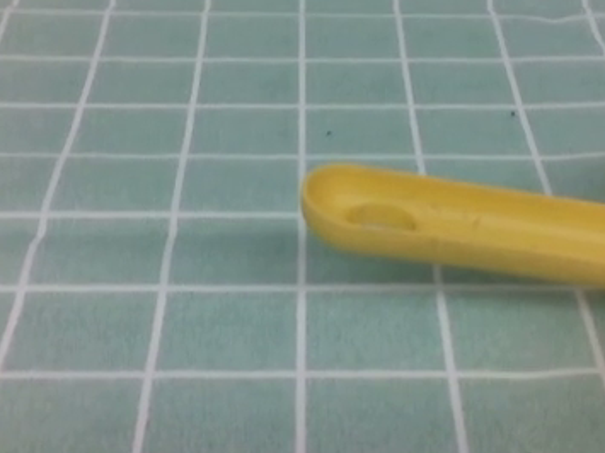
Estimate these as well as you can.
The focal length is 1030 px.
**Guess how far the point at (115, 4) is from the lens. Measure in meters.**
0.567 m

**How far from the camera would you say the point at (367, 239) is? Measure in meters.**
0.302 m

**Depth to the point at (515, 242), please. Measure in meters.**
0.316 m

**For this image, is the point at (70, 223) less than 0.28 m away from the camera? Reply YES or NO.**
NO

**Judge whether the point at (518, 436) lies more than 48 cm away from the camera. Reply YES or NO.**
NO

